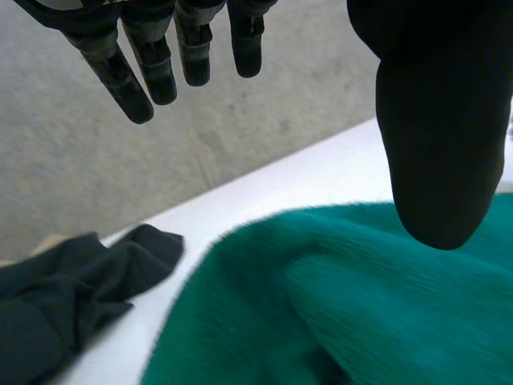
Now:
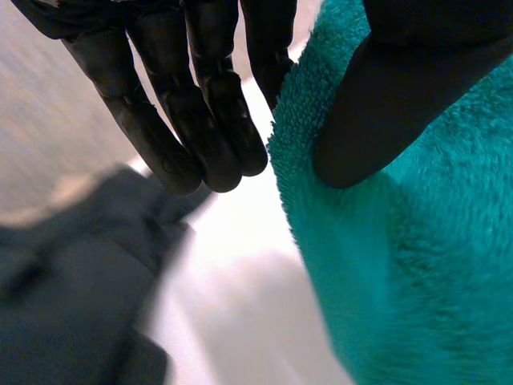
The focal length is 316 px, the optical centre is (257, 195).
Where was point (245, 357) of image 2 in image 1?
out of view
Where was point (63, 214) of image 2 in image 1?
[13, 271]
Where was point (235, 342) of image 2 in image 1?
out of view
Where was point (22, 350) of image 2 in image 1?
out of view
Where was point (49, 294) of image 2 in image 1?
out of view
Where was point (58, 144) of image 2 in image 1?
[56, 203]
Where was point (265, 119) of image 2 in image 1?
[245, 211]
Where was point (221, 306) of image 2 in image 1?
out of view
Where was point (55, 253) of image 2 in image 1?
out of view
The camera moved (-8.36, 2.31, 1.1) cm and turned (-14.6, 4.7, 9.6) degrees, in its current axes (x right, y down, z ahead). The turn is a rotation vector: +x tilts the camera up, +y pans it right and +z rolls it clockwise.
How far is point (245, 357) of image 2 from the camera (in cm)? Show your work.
Same point in image 1: out of view, so can't triangulate
Depth by eye ≈ 23.9 cm
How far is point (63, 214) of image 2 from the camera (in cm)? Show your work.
Same point in image 1: (13, 271)
Lens distortion: small
Without the rotation = (13, 271) rotated by (14.6, -4.7, -9.6) degrees = (-8, 234)
Shift in x = -8 - 63 = -71 px
Pixels from centre = -8 - 257 = -265 px
Depth = (focal length * move right - pixels from centre * move ahead) / shift = (316 * (-8.36) - (-265) * 1.1) / (-71) = (-2641.76 - (-291.5)) / (-71) = -2350.26 / (-71) = 33.1 cm
